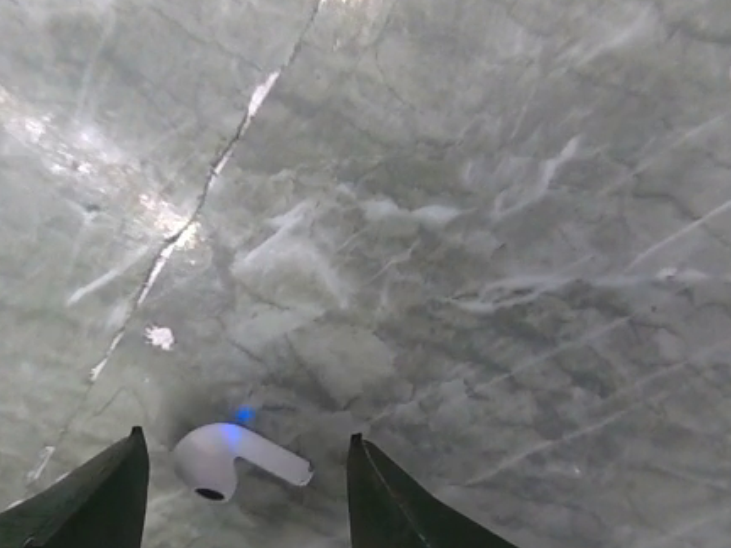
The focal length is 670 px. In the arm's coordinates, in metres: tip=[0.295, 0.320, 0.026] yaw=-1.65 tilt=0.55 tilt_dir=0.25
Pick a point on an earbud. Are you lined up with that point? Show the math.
Earbud: at (208, 452)
Spot straight below the gripper: (251, 441)
Offset right in the image ≈ -0.010 m
Offset up in the image ≈ -0.003 m
Image right, in the arm's axes = (cos(yaw), sin(yaw)) = (cos(-1.65), sin(-1.65)) = (-0.079, -0.997)
Image up, in the arm's axes = (-sin(yaw), cos(yaw)) = (0.997, -0.079)
Move = offset right · image right + offset up · image up = -0.010 · (-0.079, -0.997) + (-0.003) · (0.997, -0.079) = (-0.002, 0.010) m
Target = tip + move = (0.295, 0.320) + (-0.002, 0.010) = (0.293, 0.330) m
Distance to move = √((-0.002)² + 0.010²) = 0.010 m
Lined up (within 0.02 m)? 0.010 < 0.02, so yes
